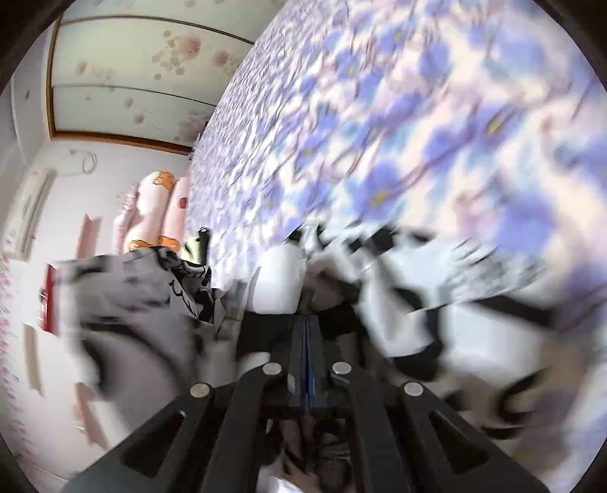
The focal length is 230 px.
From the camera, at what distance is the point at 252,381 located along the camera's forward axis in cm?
6.8

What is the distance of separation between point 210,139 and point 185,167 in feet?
4.486

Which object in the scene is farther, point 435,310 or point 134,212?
point 134,212

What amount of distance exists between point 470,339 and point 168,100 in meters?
2.360

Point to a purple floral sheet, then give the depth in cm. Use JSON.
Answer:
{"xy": [398, 133], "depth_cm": 16.0}

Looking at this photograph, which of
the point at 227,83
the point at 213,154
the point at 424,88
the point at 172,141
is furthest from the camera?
the point at 172,141

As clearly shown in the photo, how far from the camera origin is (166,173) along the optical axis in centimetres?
125.2

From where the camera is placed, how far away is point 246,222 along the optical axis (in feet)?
1.270

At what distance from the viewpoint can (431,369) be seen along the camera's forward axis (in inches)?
4.52

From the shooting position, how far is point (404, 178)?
0.514ft

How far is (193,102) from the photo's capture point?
154.2 centimetres

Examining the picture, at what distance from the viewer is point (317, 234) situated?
0.226m

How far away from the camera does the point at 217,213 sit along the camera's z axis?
57.6cm

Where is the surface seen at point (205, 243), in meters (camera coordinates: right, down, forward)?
(-0.280, -0.048, 0.614)

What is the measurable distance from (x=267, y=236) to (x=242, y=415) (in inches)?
11.07

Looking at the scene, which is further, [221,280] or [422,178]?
[221,280]

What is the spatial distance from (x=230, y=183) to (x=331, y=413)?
0.539 meters

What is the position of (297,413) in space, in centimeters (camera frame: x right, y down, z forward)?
(-0.2, 4.8, 6.2)
